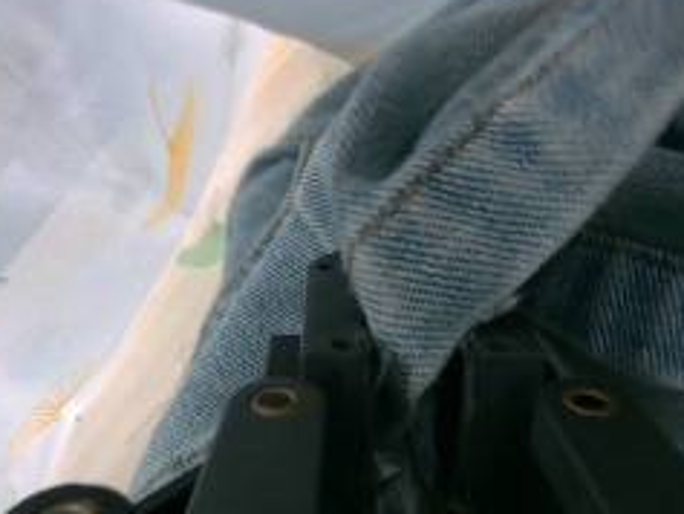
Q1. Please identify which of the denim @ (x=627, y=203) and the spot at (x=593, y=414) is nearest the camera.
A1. The spot at (x=593, y=414)

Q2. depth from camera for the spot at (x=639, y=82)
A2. 8.1 centimeters

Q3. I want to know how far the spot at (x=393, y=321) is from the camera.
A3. 8.0 centimeters

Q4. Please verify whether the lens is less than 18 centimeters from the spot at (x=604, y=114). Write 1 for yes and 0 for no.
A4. 1

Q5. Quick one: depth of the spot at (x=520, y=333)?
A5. 7.9 centimeters

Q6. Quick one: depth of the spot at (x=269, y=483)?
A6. 5.7 centimeters

